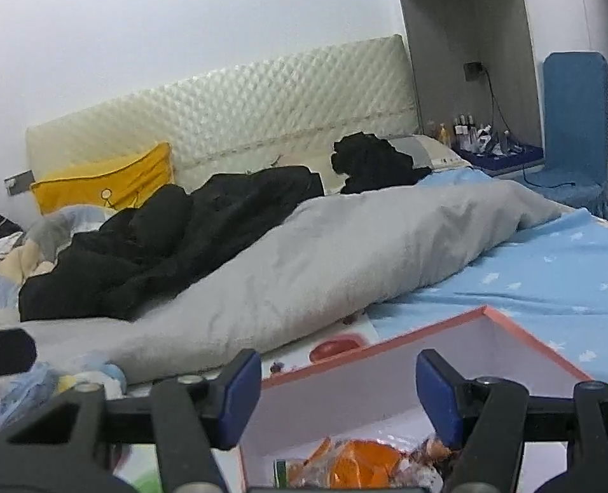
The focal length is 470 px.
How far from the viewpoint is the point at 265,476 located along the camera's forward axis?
0.506m

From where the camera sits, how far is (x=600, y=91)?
1.418 metres

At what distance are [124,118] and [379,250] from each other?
4.981ft

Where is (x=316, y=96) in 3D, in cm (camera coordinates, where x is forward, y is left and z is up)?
(201.0, -4.9, 66.2)

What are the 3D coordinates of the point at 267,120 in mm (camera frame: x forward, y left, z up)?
(2006, 164, 550)

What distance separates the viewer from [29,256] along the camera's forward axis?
4.604ft

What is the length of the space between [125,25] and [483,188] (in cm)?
173.5

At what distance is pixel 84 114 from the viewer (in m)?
1.866

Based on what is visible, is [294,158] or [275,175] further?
[294,158]

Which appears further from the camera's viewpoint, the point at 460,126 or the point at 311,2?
the point at 460,126

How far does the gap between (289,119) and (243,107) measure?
208mm

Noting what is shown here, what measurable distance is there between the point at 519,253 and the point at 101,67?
188.4 centimetres

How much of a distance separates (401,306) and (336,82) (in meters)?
1.463

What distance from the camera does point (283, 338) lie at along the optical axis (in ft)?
2.476

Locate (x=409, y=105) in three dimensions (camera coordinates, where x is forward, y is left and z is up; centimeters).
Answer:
(209.7, -48.6, 66.4)

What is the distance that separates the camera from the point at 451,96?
7.006ft

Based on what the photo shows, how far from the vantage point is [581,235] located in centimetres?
88.8

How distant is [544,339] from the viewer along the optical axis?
0.618 m

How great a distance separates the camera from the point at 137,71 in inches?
75.70

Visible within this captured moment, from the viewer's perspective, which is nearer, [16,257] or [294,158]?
[16,257]

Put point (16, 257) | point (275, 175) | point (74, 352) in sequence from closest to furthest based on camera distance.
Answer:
point (74, 352), point (275, 175), point (16, 257)

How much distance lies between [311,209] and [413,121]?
1.283m

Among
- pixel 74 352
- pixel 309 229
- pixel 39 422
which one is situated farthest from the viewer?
pixel 309 229
